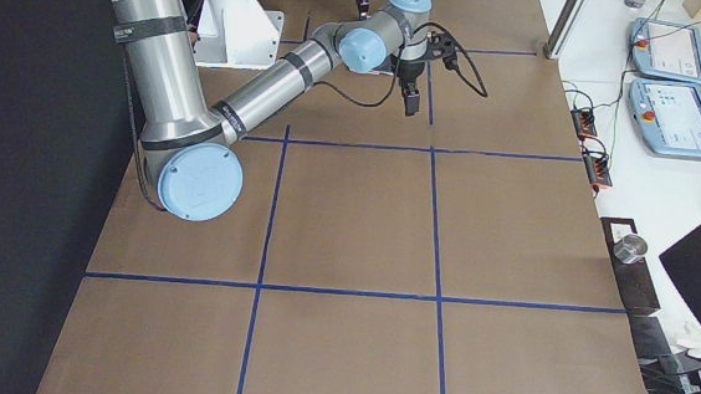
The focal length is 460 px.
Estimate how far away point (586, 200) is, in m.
1.151
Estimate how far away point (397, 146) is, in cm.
124.9
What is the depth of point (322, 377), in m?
0.917
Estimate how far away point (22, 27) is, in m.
0.882
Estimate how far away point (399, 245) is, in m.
1.082
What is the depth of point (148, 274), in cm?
104.2
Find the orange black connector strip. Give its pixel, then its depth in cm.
(597, 168), 128.4 cm
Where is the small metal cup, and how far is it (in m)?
(628, 249), 1.086 m
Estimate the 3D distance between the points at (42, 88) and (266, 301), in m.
0.653
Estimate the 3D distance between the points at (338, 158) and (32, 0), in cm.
74.6
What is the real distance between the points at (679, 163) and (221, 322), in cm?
133.0
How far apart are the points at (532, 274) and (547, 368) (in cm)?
19.8
